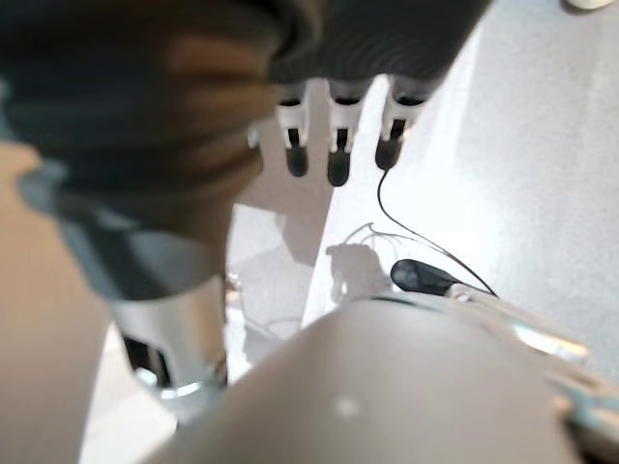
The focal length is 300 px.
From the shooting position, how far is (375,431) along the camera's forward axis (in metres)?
0.064

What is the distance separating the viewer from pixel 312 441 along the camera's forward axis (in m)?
0.060

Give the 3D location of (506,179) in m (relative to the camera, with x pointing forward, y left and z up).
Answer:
(0.531, -0.366, 0.117)

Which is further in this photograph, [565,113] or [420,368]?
[565,113]

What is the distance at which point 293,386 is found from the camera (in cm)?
7.4

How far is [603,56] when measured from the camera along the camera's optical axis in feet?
1.631

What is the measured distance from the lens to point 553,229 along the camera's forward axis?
508 mm

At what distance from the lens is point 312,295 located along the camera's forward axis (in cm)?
60.6

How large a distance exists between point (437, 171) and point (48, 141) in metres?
0.608

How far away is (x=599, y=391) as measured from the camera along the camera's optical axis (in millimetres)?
107

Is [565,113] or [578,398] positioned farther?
[565,113]

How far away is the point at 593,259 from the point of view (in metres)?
0.489

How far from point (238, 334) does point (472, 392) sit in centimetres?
60.4

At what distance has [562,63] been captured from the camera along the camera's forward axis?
514 millimetres

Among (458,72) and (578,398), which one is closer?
(578,398)

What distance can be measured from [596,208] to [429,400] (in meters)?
0.626

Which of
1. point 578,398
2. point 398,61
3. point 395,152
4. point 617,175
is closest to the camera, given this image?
point 398,61

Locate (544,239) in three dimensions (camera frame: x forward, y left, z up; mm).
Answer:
(510, -415, 13)

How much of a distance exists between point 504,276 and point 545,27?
439 mm

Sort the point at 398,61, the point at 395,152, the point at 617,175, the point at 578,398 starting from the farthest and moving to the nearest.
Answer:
the point at 617,175 > the point at 395,152 > the point at 578,398 > the point at 398,61

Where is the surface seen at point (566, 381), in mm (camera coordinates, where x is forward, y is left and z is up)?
(110, -98, -49)

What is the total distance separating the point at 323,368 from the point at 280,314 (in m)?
0.552

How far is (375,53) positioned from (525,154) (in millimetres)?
606
